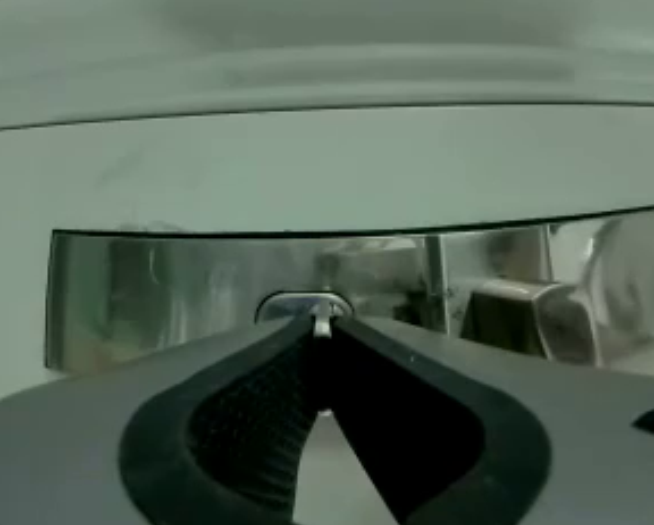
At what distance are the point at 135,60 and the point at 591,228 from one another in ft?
0.783

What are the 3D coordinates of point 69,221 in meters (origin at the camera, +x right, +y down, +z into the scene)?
(-0.128, -0.013, 0.148)

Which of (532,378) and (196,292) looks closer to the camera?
(532,378)

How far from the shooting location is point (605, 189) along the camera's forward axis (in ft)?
0.466

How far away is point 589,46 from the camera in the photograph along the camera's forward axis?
134 millimetres

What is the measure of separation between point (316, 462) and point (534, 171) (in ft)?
0.529

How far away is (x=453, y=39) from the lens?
5.31 inches

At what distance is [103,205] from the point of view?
0.147 m

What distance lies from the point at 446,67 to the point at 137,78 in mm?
157

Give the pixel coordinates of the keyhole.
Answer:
(307,305)

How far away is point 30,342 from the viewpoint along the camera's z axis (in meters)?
0.152

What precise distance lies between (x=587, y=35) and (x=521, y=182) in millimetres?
98

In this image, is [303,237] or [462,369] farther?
[303,237]

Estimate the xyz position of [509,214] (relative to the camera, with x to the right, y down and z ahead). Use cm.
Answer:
(8.1, -1.8, 14.2)

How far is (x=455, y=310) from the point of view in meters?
0.139

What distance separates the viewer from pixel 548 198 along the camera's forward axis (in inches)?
5.62

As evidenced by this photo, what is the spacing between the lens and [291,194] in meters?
0.145
